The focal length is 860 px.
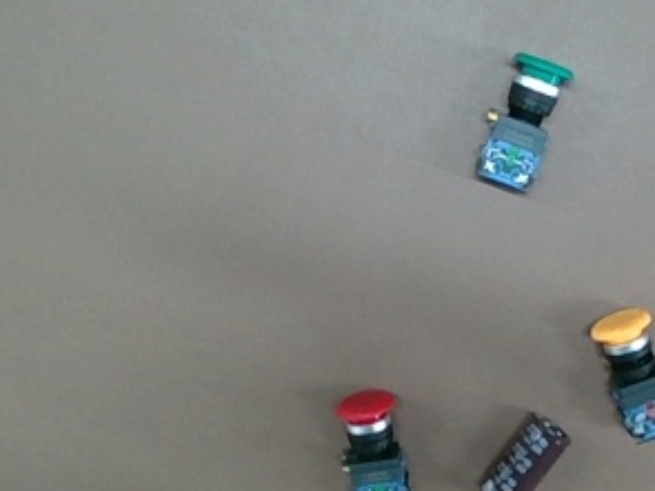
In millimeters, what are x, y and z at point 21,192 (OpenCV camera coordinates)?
(-191, -33, 579)

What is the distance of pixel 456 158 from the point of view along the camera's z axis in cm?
53.8

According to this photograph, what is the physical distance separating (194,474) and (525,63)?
34.3cm

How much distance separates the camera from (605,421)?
54.4 cm

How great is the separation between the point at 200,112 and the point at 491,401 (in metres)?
0.261

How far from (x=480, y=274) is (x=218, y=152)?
0.597ft

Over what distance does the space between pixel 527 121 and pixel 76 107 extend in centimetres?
28.0

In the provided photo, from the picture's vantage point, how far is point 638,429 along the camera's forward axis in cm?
51.3

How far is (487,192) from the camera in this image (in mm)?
538

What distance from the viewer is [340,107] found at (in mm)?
544

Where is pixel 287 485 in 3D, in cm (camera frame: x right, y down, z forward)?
(-2.6, 16.1, 58.0)

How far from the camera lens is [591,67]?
519 mm

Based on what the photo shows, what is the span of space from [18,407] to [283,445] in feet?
0.578

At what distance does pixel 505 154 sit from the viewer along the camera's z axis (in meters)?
0.507

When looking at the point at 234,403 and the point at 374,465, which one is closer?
the point at 374,465

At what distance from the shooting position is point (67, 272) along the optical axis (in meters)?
0.582

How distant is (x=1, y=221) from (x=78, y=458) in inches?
6.44

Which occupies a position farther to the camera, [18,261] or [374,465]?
[18,261]

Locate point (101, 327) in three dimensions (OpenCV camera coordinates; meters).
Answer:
(-0.145, 0.054, 0.584)

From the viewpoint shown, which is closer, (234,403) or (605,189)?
(605,189)

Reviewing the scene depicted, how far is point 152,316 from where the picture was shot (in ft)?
1.897
